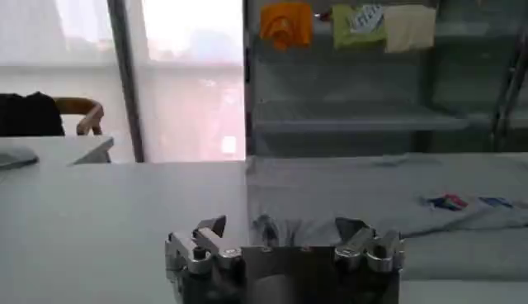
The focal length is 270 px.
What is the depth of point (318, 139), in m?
1.445
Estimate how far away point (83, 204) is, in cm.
40.2
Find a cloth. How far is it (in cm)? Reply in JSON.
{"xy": [286, 26], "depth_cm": 93.4}
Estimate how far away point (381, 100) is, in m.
1.436
